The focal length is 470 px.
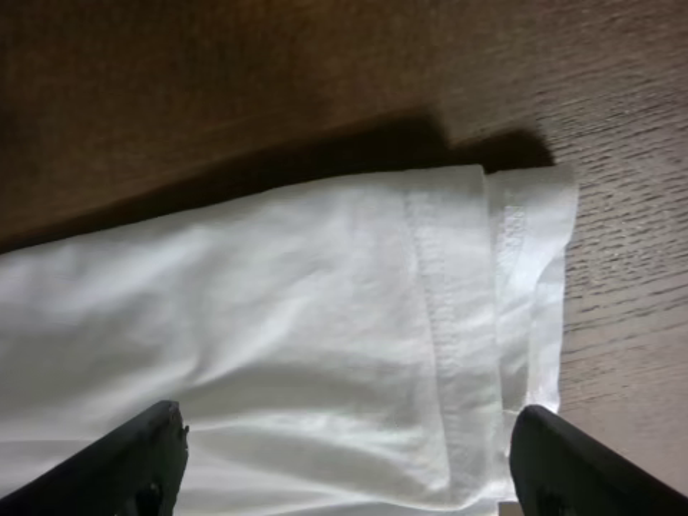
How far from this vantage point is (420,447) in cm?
18.3

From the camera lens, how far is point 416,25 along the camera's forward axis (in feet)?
0.372

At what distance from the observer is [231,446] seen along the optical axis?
0.184m

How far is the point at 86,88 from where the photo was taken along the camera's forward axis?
0.120 m

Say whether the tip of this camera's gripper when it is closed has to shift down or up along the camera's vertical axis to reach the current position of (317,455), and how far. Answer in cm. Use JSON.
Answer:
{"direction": "down", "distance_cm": 4.5}

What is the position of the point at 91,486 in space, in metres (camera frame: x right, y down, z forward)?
(-0.034, 0.031, 0.062)

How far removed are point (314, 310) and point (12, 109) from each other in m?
0.100

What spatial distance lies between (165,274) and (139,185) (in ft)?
0.092

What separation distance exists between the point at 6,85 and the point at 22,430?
0.426 feet

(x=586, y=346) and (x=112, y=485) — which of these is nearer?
(x=112, y=485)

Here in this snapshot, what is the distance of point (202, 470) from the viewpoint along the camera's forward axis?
192 mm

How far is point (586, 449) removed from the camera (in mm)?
72

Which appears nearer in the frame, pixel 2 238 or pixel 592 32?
pixel 592 32

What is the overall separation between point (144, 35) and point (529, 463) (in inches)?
5.06

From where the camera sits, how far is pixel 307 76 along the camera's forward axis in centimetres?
11.9

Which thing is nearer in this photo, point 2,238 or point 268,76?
point 268,76

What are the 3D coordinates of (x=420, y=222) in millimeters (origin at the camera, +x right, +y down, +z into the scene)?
(22, -10, 132)

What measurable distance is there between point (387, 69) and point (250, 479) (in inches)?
6.61

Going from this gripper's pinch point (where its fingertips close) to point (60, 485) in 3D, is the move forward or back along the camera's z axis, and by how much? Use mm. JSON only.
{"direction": "back", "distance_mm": 34}

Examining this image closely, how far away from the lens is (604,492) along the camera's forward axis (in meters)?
0.063

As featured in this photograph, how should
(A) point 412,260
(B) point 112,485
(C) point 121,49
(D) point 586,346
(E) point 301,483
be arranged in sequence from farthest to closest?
(E) point 301,483
(D) point 586,346
(A) point 412,260
(C) point 121,49
(B) point 112,485

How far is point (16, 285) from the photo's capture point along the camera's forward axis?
14.8cm

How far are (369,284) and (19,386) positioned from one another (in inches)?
5.30

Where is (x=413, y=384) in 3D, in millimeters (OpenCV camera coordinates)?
(25, 46, 167)

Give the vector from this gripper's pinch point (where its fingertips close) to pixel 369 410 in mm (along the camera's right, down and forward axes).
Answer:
(9, 23, 79)

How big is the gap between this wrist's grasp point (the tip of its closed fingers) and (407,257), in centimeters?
5.9

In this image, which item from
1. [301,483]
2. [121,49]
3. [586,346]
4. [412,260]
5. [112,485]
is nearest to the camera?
[112,485]
